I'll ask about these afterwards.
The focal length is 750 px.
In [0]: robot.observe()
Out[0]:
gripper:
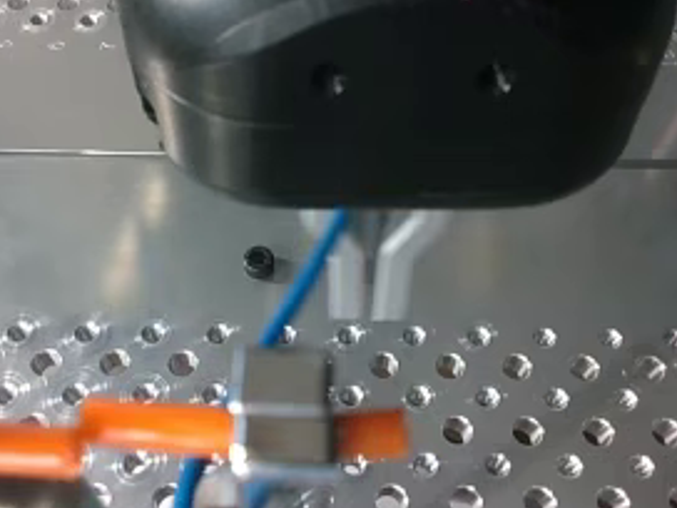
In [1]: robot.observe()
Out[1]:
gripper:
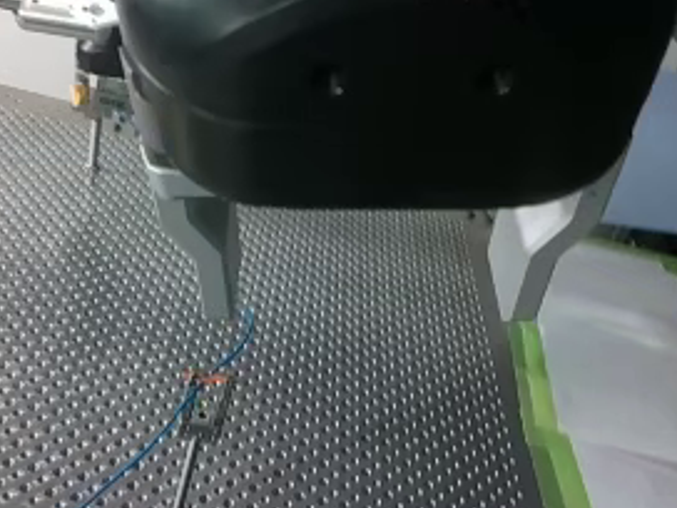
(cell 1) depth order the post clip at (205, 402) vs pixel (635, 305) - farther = pixel (635, 305)
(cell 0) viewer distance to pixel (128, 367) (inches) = 8.7
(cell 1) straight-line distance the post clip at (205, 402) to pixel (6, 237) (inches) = 15.7
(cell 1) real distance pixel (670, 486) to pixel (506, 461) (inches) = 7.2
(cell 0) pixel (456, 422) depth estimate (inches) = 8.6
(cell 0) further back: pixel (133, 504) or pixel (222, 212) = pixel (222, 212)
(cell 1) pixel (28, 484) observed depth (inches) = 23.1
